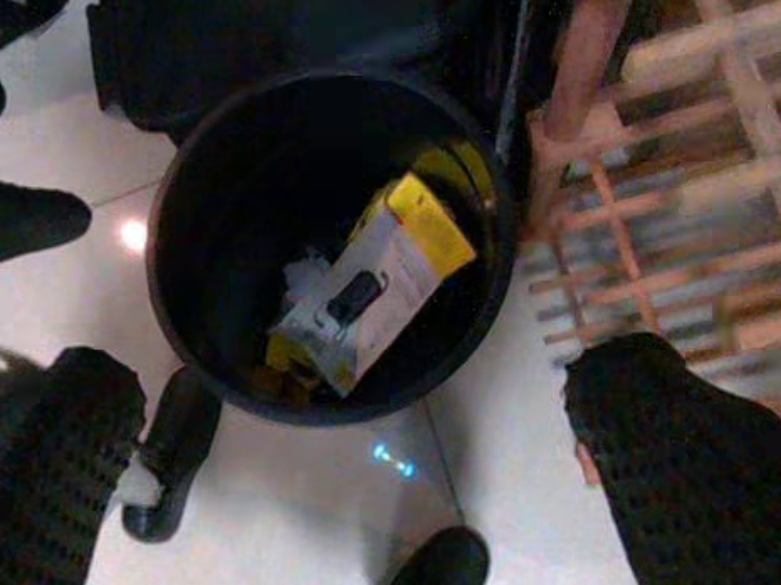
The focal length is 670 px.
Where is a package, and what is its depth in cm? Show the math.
Pixel: (407, 242)
Edge pixels: (305, 356), (444, 206)
Apparent size = sqrt((444 - 305)^2 + (356 - 206)^2) = 205 px
Physical size: about 18.4 cm
Distance from the camera = focal length * physical size / apparent size = 670 * 18.4 / 205 = 60.1 cm
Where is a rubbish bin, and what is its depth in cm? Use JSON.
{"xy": [284, 163], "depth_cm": 55.6}
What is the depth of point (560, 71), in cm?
32.7
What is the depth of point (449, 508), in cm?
63.0
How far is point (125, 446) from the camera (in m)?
0.101
